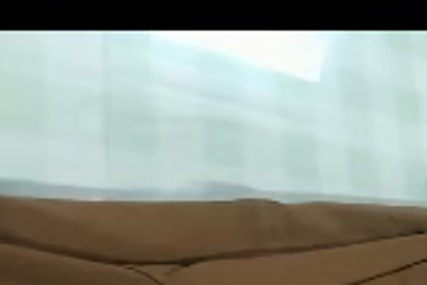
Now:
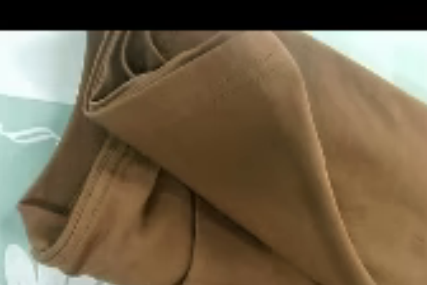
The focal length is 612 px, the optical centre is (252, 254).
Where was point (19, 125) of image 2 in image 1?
out of view
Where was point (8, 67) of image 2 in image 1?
out of view
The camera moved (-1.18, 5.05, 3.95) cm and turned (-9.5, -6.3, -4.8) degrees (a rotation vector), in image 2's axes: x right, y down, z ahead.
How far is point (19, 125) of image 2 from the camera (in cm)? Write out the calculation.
Same point in image 1: out of view, so can't triangulate
Estimated depth ≈ 30.6 cm
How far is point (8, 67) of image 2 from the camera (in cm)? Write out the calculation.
Same point in image 1: out of view, so can't triangulate
Estimated depth ≈ 30.4 cm
